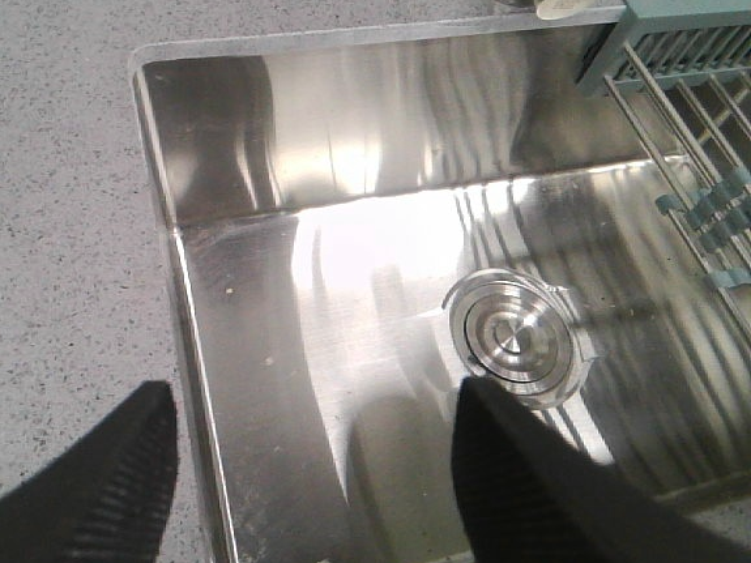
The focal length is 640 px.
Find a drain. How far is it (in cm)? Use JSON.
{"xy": [517, 333], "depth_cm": 58.8}
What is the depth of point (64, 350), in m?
0.306
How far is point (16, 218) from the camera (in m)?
0.339
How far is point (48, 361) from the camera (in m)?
0.302
